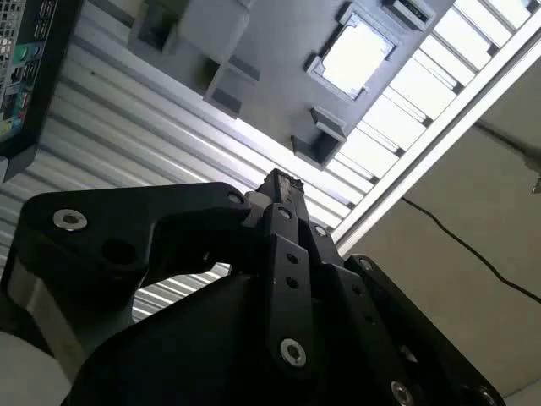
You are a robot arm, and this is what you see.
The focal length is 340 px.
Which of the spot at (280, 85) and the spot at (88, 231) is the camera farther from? The spot at (280, 85)
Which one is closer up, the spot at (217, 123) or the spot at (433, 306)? The spot at (217, 123)
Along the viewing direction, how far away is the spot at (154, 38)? 26.4 centimetres
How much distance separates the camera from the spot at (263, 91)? 31.3 centimetres
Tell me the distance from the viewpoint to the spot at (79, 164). 35.5 centimetres
